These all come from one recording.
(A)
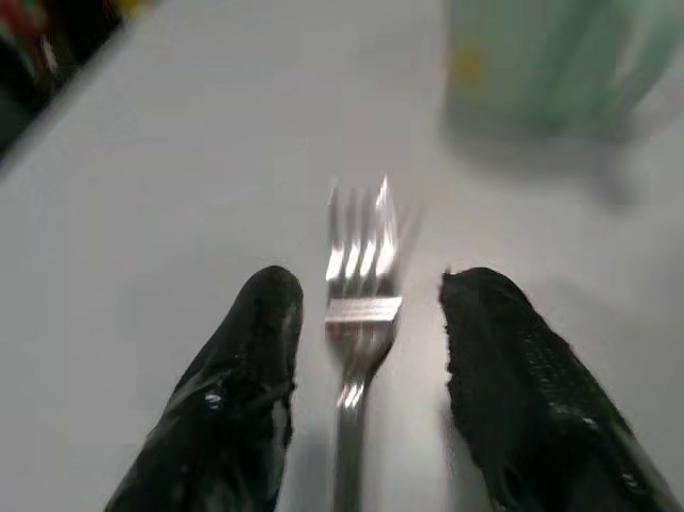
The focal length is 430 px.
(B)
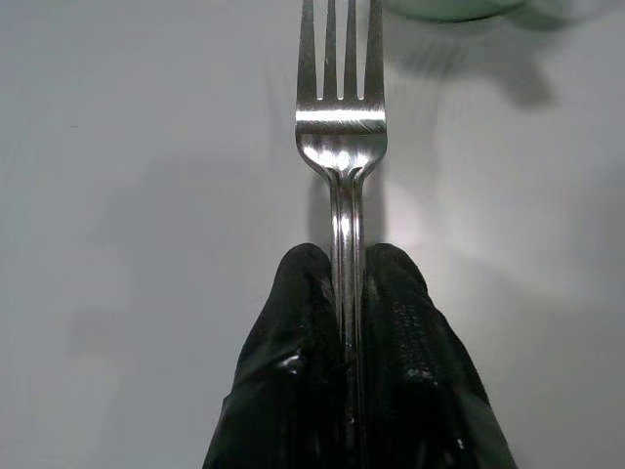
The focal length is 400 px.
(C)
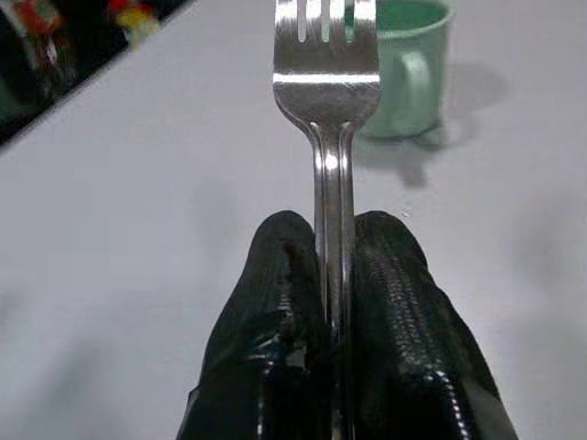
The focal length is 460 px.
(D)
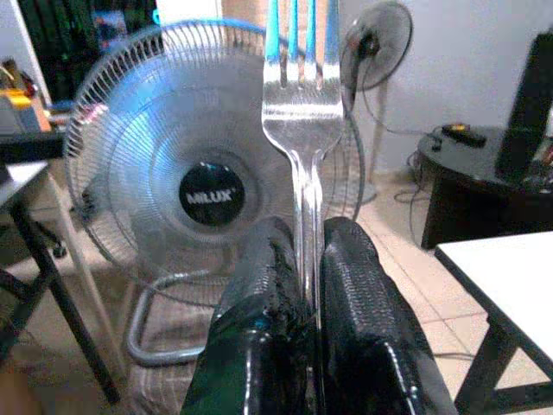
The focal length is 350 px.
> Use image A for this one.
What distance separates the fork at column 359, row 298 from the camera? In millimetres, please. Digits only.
151
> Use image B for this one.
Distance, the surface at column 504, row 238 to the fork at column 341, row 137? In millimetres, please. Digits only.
62
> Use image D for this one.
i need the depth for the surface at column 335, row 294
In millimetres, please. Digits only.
66
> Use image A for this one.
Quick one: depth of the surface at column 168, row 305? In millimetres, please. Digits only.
167
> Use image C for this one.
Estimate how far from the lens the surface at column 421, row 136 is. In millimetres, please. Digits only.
321
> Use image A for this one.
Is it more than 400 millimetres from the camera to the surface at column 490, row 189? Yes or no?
No.
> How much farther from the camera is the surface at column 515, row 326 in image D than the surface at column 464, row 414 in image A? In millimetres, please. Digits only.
242
